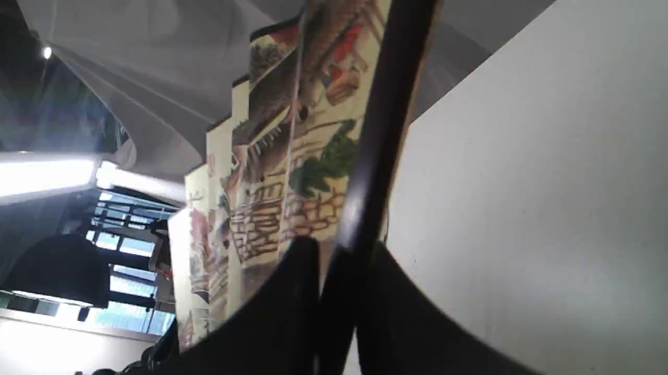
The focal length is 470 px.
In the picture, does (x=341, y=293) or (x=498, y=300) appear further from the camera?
(x=498, y=300)

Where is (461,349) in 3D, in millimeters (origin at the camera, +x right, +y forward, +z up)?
(18, 68, -26)

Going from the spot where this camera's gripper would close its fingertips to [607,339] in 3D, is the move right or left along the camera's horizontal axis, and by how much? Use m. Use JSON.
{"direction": "right", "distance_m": 0.136}

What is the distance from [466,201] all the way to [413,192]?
107 mm

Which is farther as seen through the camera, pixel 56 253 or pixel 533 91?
pixel 56 253

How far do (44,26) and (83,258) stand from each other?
263.3 centimetres

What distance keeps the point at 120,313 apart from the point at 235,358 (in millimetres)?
5365

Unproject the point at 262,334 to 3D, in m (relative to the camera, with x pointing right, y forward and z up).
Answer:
(-0.011, 0.072, -0.026)

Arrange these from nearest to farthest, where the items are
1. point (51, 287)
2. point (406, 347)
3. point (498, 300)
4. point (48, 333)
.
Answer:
1. point (406, 347)
2. point (498, 300)
3. point (51, 287)
4. point (48, 333)

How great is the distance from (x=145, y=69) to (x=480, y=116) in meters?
1.913

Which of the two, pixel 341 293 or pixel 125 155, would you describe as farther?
pixel 125 155

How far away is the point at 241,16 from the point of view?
161.4 centimetres

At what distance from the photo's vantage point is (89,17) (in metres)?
1.789

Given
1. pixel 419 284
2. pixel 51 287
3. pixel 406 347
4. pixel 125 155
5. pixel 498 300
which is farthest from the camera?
pixel 51 287

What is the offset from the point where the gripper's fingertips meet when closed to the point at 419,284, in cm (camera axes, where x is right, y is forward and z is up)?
(7.5, 31.9, -8.3)

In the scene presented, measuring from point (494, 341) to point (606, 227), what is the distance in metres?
0.115

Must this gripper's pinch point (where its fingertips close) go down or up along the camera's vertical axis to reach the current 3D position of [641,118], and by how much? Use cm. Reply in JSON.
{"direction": "up", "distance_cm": 5.4}

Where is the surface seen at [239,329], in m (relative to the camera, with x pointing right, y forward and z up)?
(-0.015, 0.074, -0.026)

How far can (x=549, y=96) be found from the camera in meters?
0.327

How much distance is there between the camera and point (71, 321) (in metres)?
4.630

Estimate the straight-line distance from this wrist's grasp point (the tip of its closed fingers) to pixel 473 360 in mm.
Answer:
60

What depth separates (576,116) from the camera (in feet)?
0.977

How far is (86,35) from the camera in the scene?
1892mm

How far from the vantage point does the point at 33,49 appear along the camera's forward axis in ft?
15.175

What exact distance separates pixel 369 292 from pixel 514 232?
10.35 inches

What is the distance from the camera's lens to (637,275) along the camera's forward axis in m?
0.230

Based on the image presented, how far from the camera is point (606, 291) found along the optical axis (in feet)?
0.807
